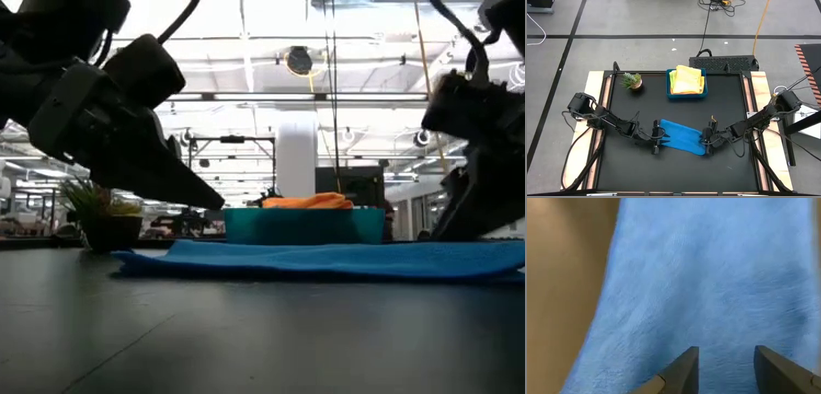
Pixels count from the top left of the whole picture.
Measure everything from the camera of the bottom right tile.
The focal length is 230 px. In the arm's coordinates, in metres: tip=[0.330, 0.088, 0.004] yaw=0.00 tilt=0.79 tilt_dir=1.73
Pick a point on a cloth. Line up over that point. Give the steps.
Cloth: at (717, 267)
Spot straight below the gripper: (728, 361)
Error right in the image ≈ -0.004 m
Error up in the image ≈ 0.060 m
Image right, in the arm's axes = (cos(yaw), sin(yaw)) = (cos(0.00), sin(0.00)) = (1.000, 0.000)
Image up, in the arm's axes = (-sin(yaw), cos(yaw)) = (0.000, 1.000)
Move = error right · image right + error up · image up = -0.004 · (1.000, 0.000) + 0.060 · (0.000, 1.000) = (-0.004, 0.060) m
Target = tip + move = (0.330, 0.088) + (-0.004, 0.060) = (0.326, 0.148) m
Distance to move = √((-0.004)² + 0.060²) = 0.060 m
Lined up to begin with (within 0.02 m)? 0.060 ≥ 0.02, so no
